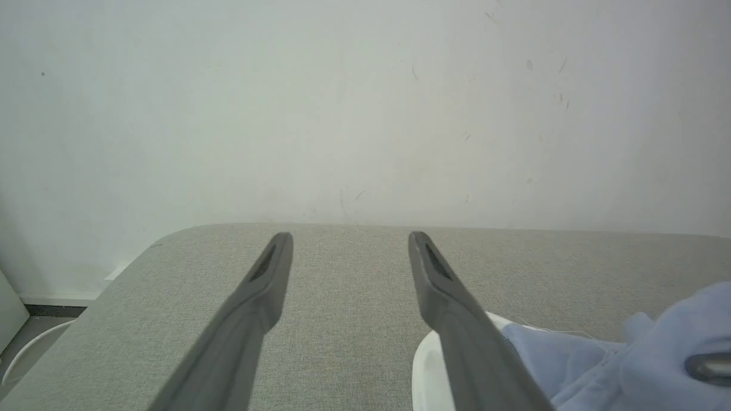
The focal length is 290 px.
Looking through the camera, the spot at [405, 49] is about 48.0 cm away.
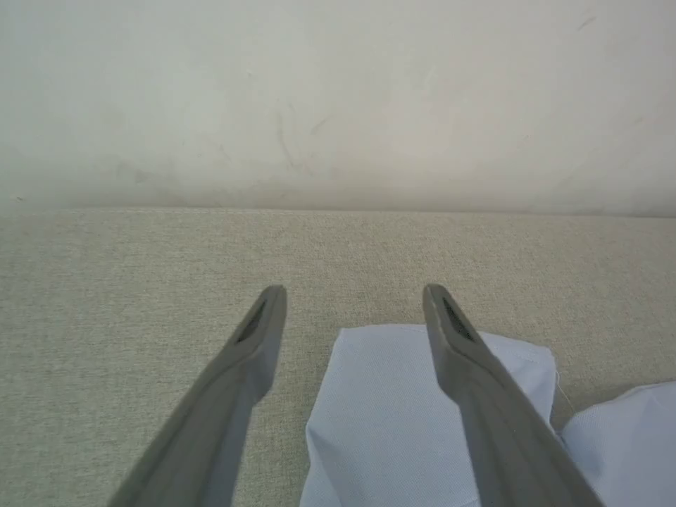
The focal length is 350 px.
Looking through the camera, the plain off-white wall located at [371, 92] is about 30.7 cm away.
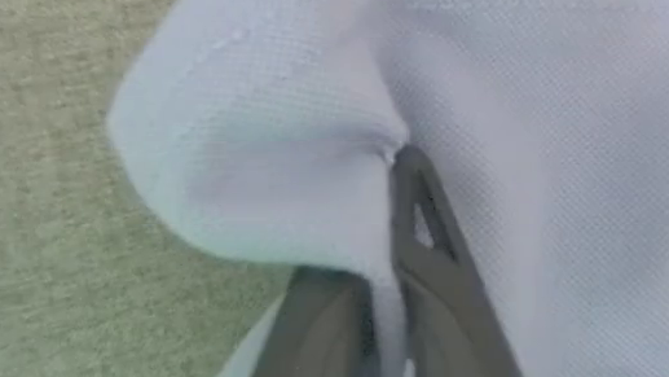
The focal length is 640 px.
Looking through the camera, the spot at [53, 88] is about 12.6 cm away.
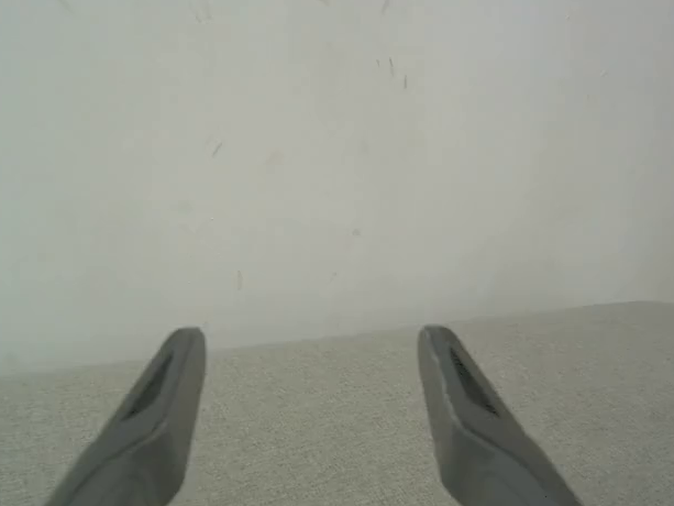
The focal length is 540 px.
Looking through the camera, the spot at [217, 68] is about 44.0 cm away.
